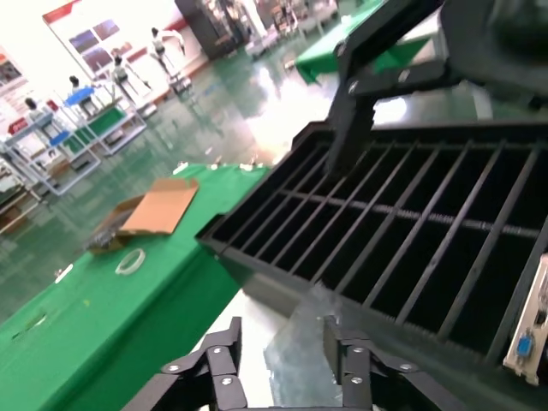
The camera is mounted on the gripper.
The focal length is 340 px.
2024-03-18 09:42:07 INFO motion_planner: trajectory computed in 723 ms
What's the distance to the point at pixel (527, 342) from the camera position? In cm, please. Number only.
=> 22
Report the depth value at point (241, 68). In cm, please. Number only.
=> 617
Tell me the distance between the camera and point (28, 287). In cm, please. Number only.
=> 350
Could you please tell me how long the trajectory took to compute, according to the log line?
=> 723 ms
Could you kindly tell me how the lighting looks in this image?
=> Bright, with an overexposed background.
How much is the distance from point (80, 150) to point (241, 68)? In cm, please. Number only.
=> 323
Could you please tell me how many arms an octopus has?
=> Eight arms.
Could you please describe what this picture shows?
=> A tilted view from a robot's wrist shows black gripper fingers near a black slotted container, with a green-covered table, an open cardboard box and a workshop-like room behind.
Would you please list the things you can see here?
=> Black gripper fingers, a black slotted container, a green-covered table, a cardboard box, a whitish ring, part of a robot arm and metal-framed stands.
